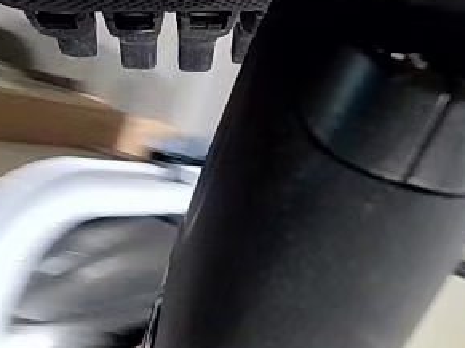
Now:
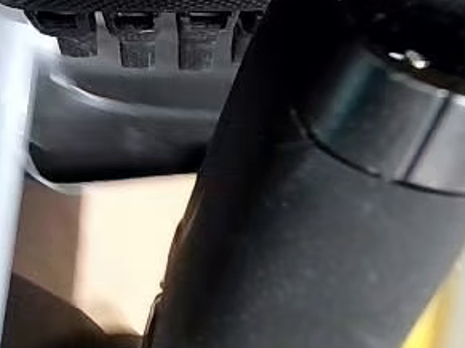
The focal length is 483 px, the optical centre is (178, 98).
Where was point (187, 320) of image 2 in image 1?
on the gripper
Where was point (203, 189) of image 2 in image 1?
on the gripper
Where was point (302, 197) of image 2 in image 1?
on the gripper
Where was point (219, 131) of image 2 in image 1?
on the gripper
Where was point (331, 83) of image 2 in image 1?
on the gripper
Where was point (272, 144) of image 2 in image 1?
on the gripper
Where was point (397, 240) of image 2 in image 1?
on the gripper
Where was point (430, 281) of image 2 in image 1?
on the gripper
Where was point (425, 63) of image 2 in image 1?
on the gripper
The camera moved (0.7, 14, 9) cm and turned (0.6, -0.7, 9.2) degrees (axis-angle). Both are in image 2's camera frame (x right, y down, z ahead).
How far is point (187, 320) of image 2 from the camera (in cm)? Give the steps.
Match in image 1: it moves with the camera, so can't triangulate
Estimated depth ~ 8.3 cm
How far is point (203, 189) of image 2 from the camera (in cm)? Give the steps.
Match in image 1: it moves with the camera, so can't triangulate
Estimated depth ~ 7.9 cm
